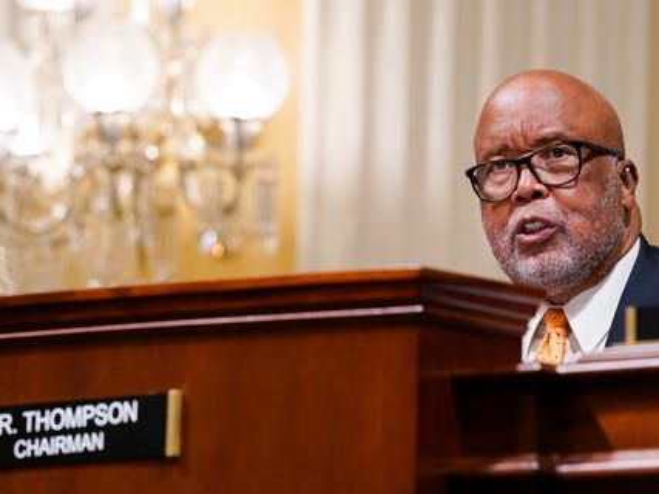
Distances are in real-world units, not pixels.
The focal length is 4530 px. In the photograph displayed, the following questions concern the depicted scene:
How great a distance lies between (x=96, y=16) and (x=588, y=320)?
637 centimetres

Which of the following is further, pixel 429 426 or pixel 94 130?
pixel 94 130

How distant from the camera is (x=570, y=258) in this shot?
7.94 meters

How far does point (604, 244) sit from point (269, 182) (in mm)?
6249

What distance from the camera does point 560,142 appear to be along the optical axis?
8.11m

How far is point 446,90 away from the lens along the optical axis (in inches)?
545

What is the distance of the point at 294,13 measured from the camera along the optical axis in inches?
581

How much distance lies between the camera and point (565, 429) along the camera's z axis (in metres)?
5.40

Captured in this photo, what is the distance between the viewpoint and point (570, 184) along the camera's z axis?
8.05 metres

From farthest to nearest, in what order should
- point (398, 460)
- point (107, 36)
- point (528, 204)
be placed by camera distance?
point (107, 36) → point (528, 204) → point (398, 460)

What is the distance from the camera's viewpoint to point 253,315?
545cm

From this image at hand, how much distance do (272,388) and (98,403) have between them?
0.92 ft

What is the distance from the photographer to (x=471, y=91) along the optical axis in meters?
13.8

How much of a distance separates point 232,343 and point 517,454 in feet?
1.24

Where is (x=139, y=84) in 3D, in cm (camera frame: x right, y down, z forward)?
(-57, -49, 1352)

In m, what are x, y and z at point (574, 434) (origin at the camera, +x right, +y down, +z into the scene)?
(0.29, 0.22, 5.39)

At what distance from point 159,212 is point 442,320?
9.03 metres

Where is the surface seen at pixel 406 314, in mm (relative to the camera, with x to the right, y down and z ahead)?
(90, 78, 5263)

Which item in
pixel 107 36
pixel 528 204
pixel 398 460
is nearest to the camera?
pixel 398 460

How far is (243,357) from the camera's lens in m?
5.46

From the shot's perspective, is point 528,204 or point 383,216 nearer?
point 528,204

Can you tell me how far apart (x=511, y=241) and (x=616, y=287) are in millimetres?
222

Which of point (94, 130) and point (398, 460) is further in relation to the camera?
point (94, 130)
